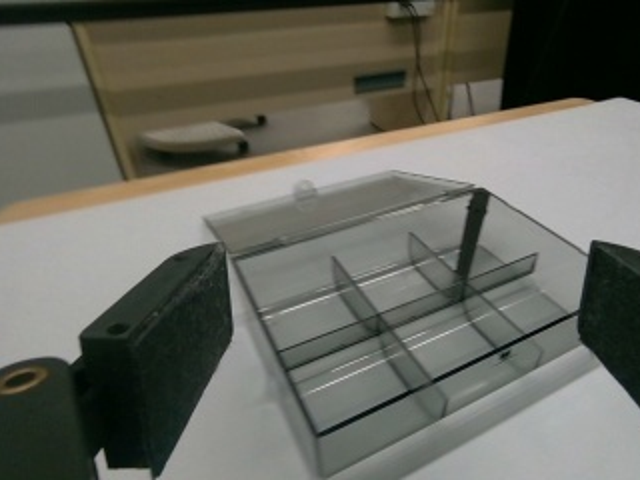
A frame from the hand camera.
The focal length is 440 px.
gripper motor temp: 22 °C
(1) What's the depth to the spot at (105,157)? Tell me briefly.
Solution: Somewhere near 1.284m.
(2) camera distance: the box at pixel (405,309) less than the dark stick at pixel (473,237)? Answer yes or no.
Solution: Yes.
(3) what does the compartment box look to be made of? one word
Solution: Plastic
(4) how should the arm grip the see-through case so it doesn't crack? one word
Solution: Gently
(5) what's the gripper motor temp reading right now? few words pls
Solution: 22 °C
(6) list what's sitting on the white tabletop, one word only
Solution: Box
